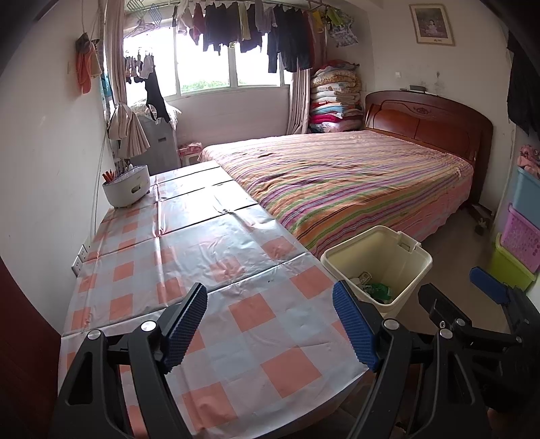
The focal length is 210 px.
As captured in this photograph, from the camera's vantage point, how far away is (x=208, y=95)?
7.357 ft

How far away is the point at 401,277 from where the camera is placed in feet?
1.389

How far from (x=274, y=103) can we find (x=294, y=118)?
371 millimetres

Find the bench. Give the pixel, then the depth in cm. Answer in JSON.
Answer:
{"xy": [209, 256], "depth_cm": 41.1}

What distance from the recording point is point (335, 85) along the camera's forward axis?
6.984 feet

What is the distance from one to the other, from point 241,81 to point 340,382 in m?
3.170

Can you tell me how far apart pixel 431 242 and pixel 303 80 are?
2655mm

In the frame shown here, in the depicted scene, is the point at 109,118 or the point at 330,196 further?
the point at 109,118

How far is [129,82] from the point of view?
4.073 ft

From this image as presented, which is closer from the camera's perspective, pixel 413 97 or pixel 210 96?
pixel 413 97

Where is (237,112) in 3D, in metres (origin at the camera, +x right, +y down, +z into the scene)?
(-0.452, -1.612, 2.530)

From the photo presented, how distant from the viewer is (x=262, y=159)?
1.001 m

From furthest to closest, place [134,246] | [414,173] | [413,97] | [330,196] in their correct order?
[413,97]
[414,173]
[330,196]
[134,246]

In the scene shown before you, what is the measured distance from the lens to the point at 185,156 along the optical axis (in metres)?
2.232

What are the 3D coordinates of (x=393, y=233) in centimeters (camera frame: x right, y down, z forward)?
(29.3, 1.1, 43.1)

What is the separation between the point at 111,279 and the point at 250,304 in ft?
1.058

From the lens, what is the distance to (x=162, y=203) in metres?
0.663

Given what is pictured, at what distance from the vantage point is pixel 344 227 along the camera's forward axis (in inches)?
21.22
